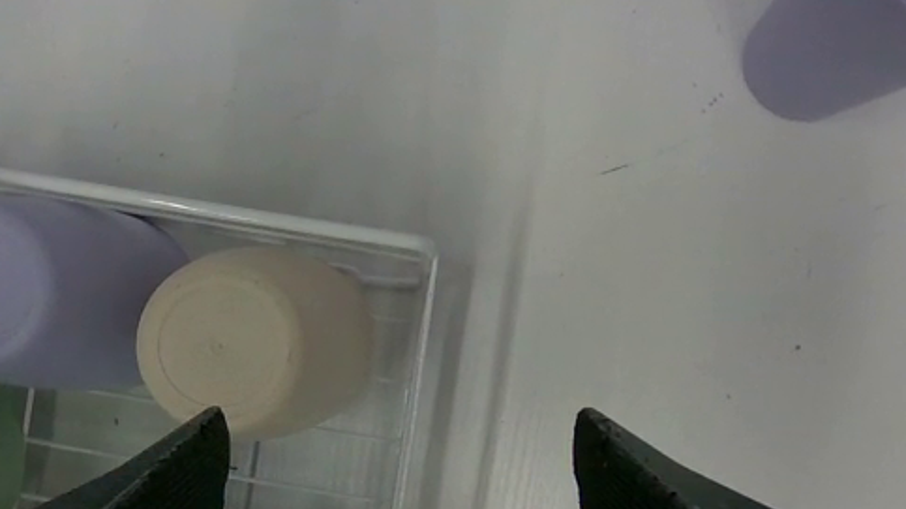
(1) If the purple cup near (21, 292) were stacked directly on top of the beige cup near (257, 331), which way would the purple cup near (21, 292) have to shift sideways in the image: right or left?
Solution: right
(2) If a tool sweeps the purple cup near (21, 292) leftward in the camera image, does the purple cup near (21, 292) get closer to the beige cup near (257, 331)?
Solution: no
